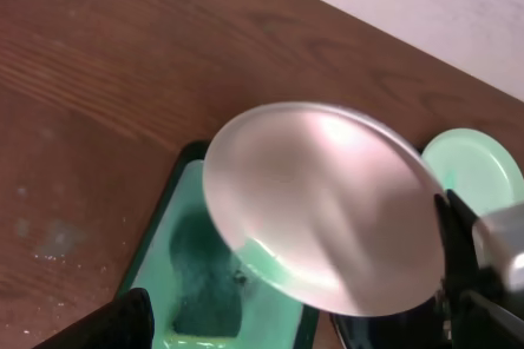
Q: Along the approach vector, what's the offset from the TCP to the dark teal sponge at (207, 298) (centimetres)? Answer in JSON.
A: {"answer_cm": 21.7}
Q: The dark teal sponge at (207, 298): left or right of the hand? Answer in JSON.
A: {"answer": "left"}
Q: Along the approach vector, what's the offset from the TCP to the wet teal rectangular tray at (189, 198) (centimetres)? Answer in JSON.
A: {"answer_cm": 28.8}
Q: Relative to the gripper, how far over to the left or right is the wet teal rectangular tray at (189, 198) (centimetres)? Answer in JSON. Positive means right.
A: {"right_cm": -12.3}
